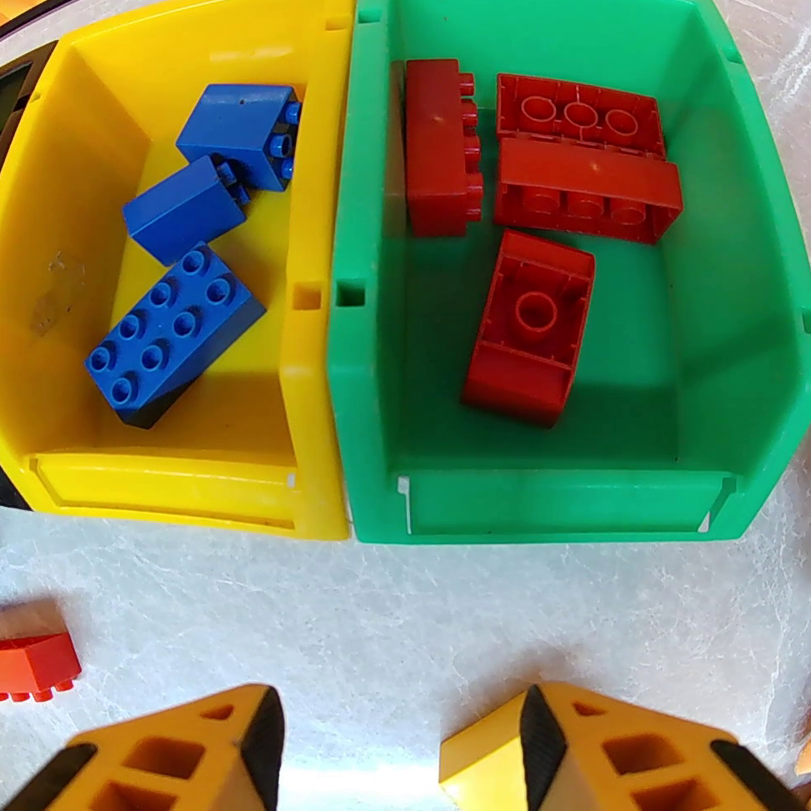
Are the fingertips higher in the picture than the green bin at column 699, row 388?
no
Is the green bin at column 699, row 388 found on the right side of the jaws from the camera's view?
yes
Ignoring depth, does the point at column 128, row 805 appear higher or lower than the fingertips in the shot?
lower
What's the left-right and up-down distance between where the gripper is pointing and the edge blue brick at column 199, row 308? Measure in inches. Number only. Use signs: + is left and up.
(3, 1)
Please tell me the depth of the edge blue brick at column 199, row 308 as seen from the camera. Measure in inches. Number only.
7
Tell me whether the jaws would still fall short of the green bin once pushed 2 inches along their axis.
yes
